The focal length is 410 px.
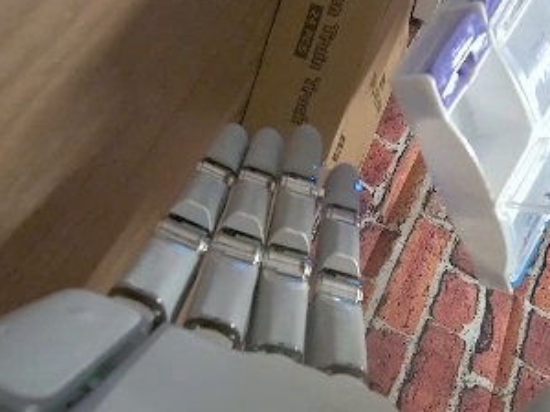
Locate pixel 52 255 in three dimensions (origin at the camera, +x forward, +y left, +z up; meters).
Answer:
(0.176, 0.091, -0.020)

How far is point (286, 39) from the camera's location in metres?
0.288

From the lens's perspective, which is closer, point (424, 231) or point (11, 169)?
point (11, 169)

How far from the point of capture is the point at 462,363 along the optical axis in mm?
520

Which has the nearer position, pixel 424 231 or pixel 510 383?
pixel 510 383

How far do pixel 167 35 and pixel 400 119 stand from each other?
604 mm

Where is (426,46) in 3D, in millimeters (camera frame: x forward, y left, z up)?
(134, -49, 47)

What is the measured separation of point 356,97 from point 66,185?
0.617 feet

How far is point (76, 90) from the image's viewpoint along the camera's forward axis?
0.161m

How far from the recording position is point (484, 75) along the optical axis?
13.9 cm

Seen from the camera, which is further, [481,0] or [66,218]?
[66,218]

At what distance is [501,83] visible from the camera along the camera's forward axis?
0.142m

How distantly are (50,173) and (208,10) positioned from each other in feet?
0.359

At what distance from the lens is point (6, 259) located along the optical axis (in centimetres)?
15.6

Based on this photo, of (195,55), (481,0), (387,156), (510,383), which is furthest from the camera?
(387,156)

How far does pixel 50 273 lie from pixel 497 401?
0.545 m

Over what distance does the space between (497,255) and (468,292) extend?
1.543ft

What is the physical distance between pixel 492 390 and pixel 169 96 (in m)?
0.528

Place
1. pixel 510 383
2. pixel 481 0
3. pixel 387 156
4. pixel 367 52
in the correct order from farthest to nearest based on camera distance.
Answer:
pixel 387 156 > pixel 510 383 > pixel 367 52 > pixel 481 0

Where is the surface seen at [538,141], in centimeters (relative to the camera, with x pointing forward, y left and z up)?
(15.1, -10.1, 2.2)

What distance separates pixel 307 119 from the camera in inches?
11.24

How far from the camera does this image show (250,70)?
0.285m

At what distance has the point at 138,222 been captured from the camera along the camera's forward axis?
22.4 cm
